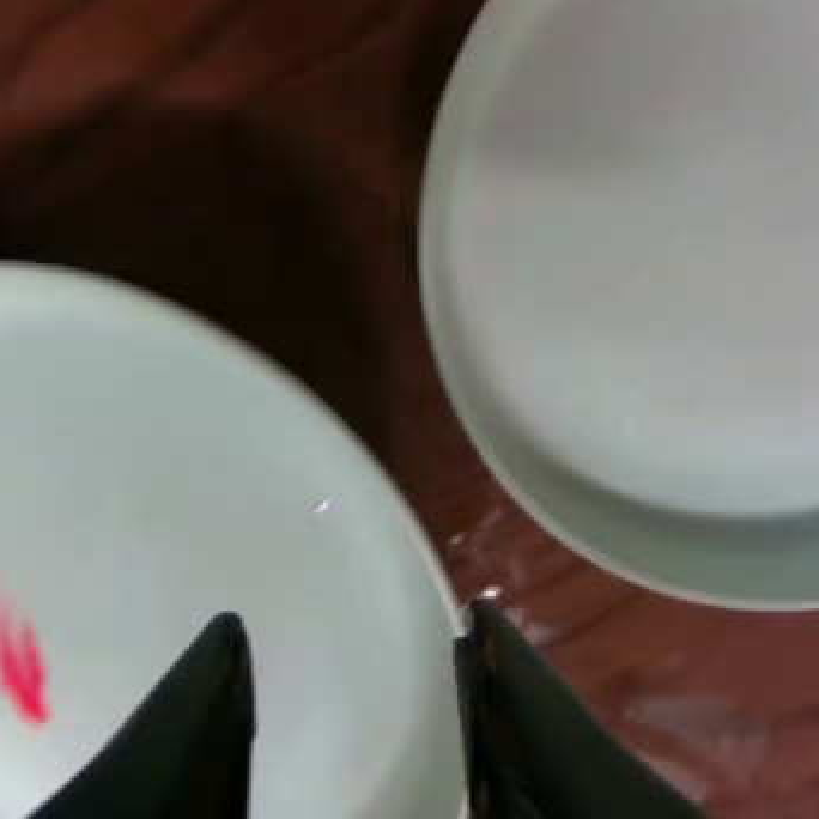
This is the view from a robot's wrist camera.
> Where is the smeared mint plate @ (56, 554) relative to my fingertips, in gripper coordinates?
7.2 cm left, 5.1 cm down and 9.1 cm forward
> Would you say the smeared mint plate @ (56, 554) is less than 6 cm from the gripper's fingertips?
nope
